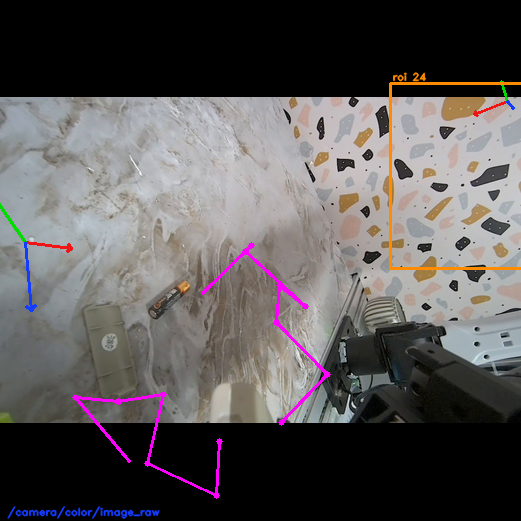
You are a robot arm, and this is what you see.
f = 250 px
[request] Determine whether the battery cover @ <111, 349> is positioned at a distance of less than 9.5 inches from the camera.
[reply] yes
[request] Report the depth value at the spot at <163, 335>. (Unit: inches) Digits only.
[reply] 7.6
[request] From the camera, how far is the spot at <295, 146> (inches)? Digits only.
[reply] 24.7
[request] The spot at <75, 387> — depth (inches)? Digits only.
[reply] 5.3
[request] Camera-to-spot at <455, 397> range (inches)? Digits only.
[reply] 4.0
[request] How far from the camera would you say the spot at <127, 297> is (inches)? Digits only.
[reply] 7.1
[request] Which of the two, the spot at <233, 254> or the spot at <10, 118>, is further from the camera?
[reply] spot at <233, 254>
